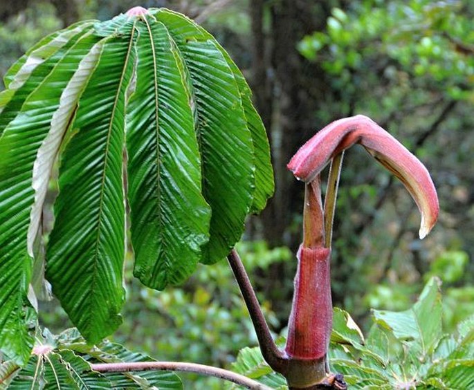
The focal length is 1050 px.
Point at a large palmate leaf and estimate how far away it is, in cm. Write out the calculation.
Position in the image: (93, 199)
Endpoints: (82, 332), (107, 39)
Span in pixels = √((107 − 82)² + (332 − 39)²) = 294 px
Actual span ≈ 34.2 cm
Depth = focal length × actual span ÷ span in pixels = 1050 × 34.2 ÷ 294 = 122.1 cm
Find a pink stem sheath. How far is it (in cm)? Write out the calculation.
Position in the image: (310, 306)
Endpoints: (306, 359), (315, 248)
Span in pixels = √((315 − 306)² + (359 − 248)²) = 111 px
Actual span ≈ 13.3 cm
Depth = focal length × actual span ÷ span in pixels = 1050 × 13.3 ÷ 111 = 125.8 cm
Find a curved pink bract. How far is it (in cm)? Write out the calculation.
Position in the image: (379, 151)
Endpoints: (314, 135), (437, 196)
Span in pixels = √((437 − 314)² + (196 − 135)²) = 137 px
Actual span ≈ 16.5 cm
Depth = focal length × actual span ÷ span in pixels = 1050 × 16.5 ÷ 137 = 126.5 cm
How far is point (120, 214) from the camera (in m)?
1.212
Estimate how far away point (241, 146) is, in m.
1.248
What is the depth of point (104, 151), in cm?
121.8
